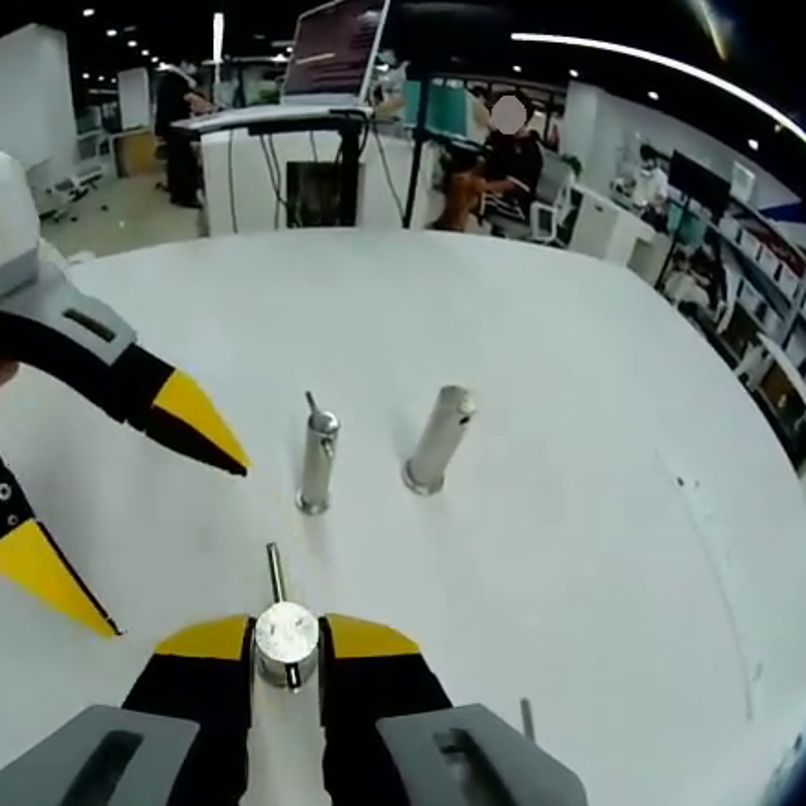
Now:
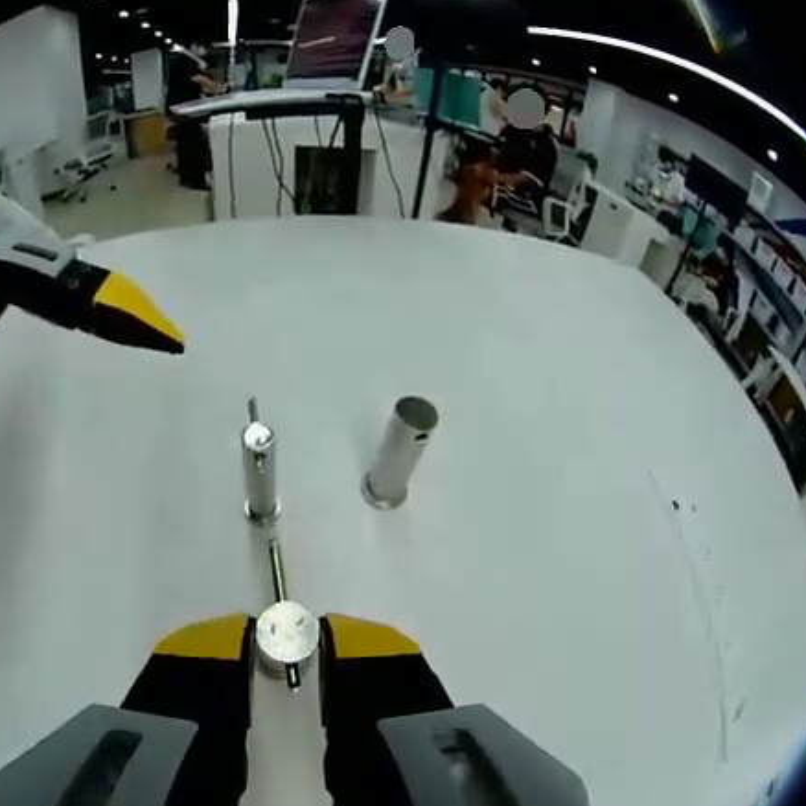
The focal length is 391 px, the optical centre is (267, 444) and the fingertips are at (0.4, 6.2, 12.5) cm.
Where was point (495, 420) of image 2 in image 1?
[513, 411]
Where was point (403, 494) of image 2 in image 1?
[441, 480]
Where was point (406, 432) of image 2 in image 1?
[450, 417]
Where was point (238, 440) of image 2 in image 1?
[303, 427]
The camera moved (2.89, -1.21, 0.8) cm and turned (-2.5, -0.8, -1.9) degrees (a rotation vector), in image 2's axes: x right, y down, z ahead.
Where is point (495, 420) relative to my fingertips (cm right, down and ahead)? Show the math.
In image 1: (513, 411)
Lens distortion: too large to triangulate
Depth by eye ≈ 23.9 cm
Right of the camera ≈ 15.9 cm
Down from the camera ≈ -1.6 cm
From the fingertips = (right, down, depth) − fingertips = (15.9, -1.6, 23.9) − (0.4, 6.2, 12.5) = (15.5, -7.8, 11.4) cm
Between the fingers? no
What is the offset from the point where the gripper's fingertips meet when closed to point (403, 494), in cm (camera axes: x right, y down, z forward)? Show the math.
In image 1: (441, 480)
Lens distortion: too large to triangulate
Depth by eye ≈ 19.8 cm
Right of the camera ≈ 7.2 cm
Down from the camera ≈ 2.7 cm
From the fingertips = (right, down, depth) − fingertips = (7.2, 2.7, 19.8) − (0.4, 6.2, 12.5) = (6.8, -3.5, 7.3) cm
Between the fingers? no
